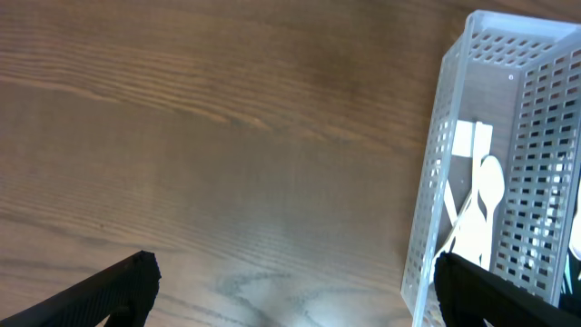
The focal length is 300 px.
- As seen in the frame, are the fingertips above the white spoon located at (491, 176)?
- no
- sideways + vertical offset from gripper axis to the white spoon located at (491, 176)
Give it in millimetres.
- 251 mm to the right and 104 mm down
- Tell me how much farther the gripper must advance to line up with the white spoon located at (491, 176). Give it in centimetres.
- about 25.3 cm
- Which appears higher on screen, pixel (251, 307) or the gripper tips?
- the gripper tips
